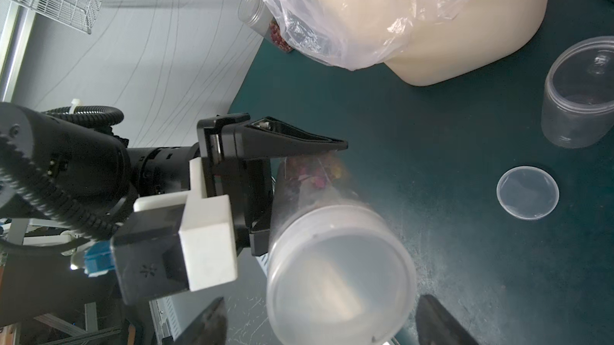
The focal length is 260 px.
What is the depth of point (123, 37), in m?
0.525
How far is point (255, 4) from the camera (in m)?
0.501
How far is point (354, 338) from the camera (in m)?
0.093
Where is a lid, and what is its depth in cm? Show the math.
Position in the image: (526, 186)
Edge pixels: (527, 166), (527, 219)
Span in pixels = 219 - 166 = 53 px
Physical span ≈ 5.7 cm
Distance from the camera = focal length × physical span / span in pixels = 260 × 5.7 / 53 = 28.0 cm
